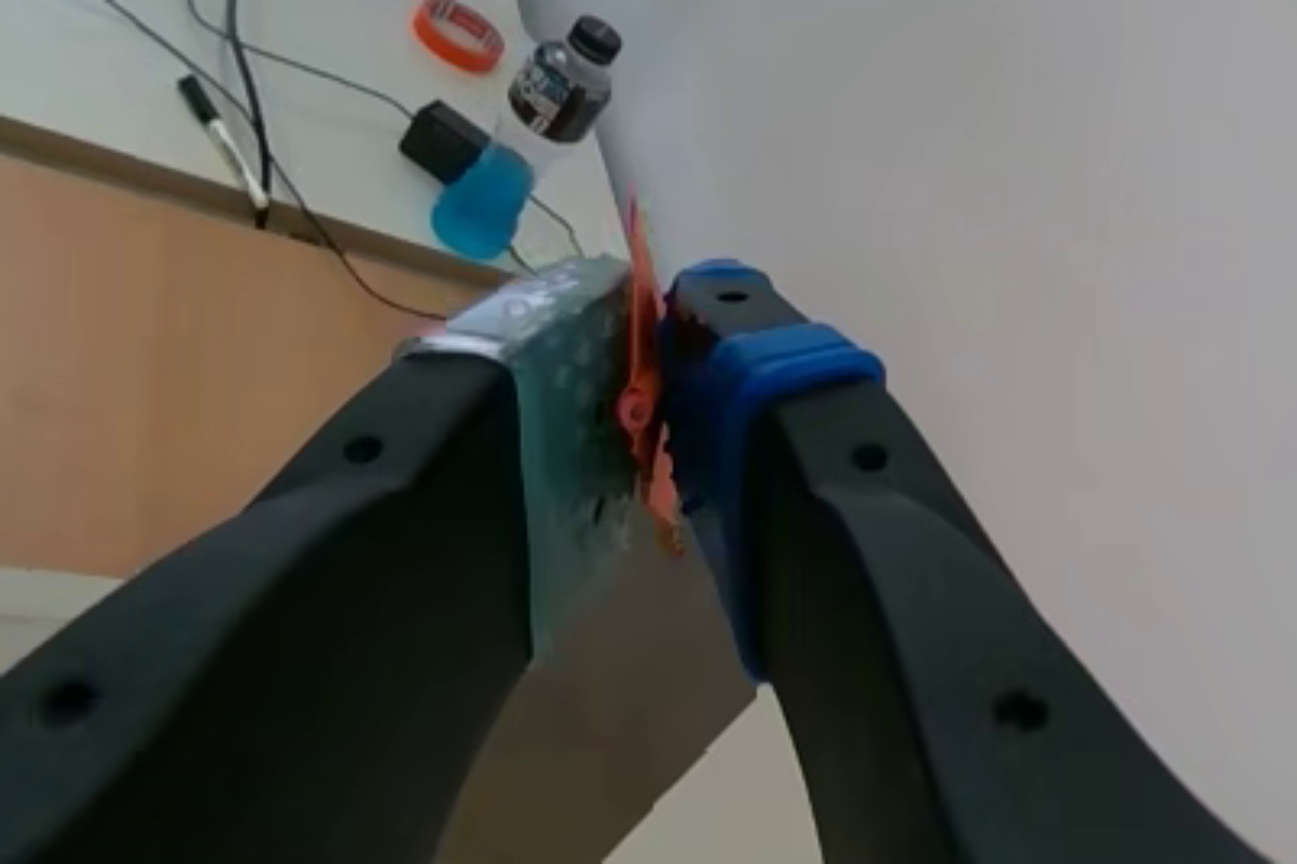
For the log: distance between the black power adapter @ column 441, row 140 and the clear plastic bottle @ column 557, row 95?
Roughly 6.3 inches
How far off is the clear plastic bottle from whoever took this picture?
Roughly 37.5 inches
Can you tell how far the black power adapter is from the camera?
Roughly 41.8 inches
